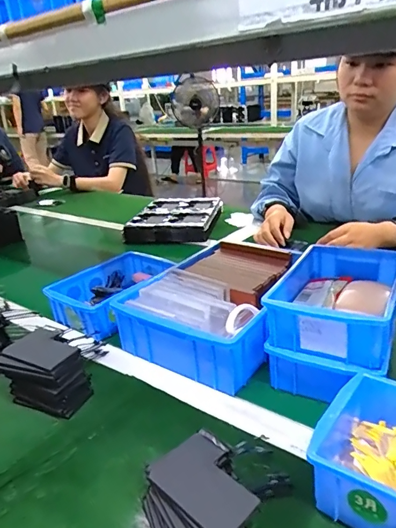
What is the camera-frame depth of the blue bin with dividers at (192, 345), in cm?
60.7
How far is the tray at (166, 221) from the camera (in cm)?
113.5
